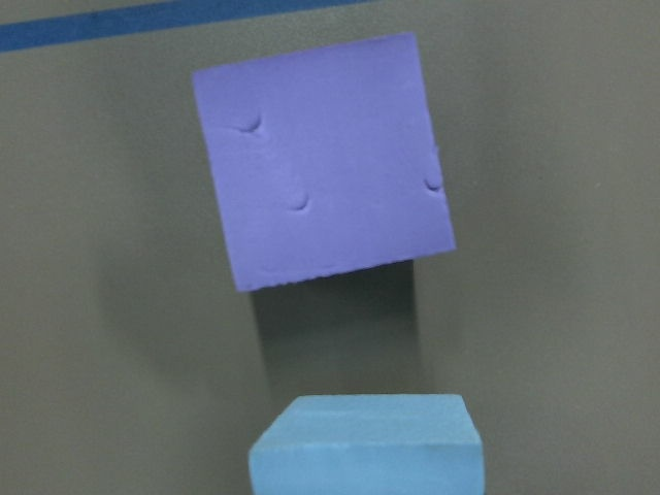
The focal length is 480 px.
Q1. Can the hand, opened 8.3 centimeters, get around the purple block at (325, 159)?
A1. yes

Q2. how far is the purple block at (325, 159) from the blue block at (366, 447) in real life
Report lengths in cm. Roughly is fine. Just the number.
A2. 7

